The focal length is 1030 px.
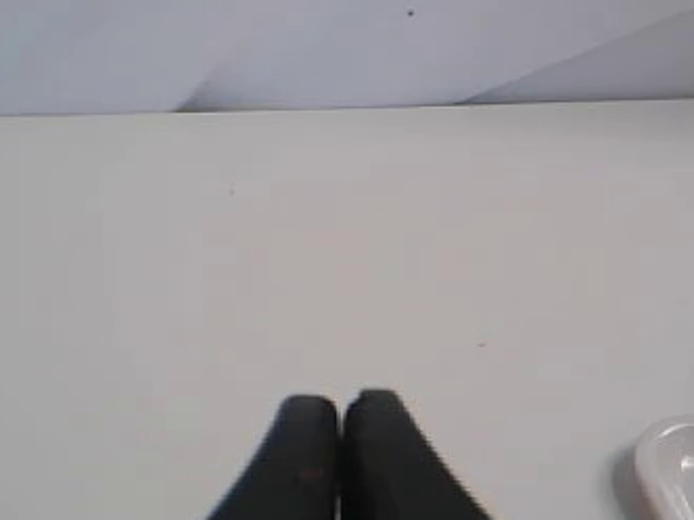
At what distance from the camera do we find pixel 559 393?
0.438 meters

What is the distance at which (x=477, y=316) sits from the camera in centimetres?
48.7

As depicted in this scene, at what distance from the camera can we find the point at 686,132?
65.3 cm

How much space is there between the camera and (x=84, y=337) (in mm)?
477

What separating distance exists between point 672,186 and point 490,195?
10.4cm

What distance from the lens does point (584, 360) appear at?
0.457 metres

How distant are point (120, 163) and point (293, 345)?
0.218 m

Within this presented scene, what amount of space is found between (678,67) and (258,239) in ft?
1.062

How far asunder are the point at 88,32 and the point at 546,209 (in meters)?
0.305

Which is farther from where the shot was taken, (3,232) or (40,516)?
(3,232)

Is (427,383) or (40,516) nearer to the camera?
(40,516)

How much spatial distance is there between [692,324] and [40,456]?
0.960 feet

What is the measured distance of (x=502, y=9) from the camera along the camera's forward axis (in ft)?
2.155

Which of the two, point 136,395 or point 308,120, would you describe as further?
point 308,120

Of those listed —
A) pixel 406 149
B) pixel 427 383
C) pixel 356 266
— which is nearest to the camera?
pixel 427 383

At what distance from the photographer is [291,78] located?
0.680 meters

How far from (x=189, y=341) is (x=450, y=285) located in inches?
5.19

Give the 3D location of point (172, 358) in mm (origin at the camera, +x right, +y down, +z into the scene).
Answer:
(-78, 44, 462)

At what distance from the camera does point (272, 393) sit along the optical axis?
1.445 ft

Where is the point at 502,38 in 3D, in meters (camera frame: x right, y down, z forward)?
(0.102, -0.145, 0.670)

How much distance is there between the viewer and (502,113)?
683 mm

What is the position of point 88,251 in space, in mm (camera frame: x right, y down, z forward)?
(-136, -4, 540)

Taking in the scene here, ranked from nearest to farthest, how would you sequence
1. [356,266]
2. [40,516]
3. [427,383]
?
[40,516] < [427,383] < [356,266]
